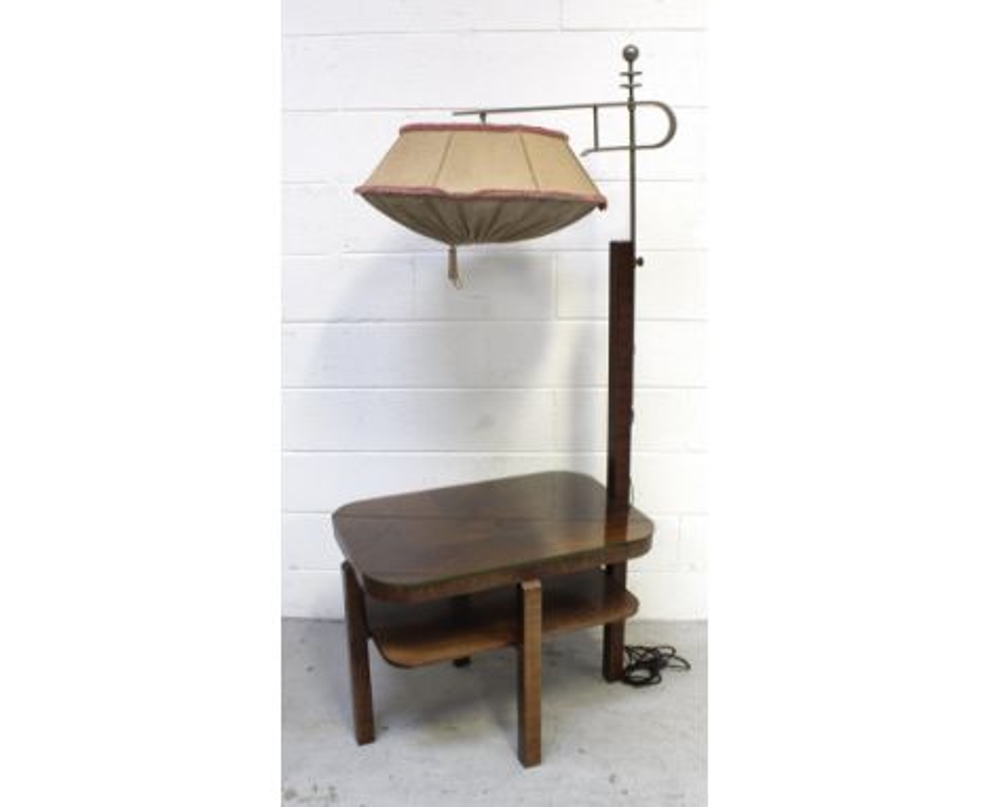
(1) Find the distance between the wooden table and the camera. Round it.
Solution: ~2.0 meters
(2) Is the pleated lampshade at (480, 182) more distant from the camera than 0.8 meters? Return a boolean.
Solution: true
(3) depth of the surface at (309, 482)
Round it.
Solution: ~2.2 meters
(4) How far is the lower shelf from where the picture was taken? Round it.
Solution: ~2.2 meters
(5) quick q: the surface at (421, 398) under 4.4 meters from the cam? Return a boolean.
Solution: true
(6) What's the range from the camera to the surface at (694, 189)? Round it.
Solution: ~2.3 meters
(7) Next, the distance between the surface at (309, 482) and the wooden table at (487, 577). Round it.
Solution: ~0.5 meters
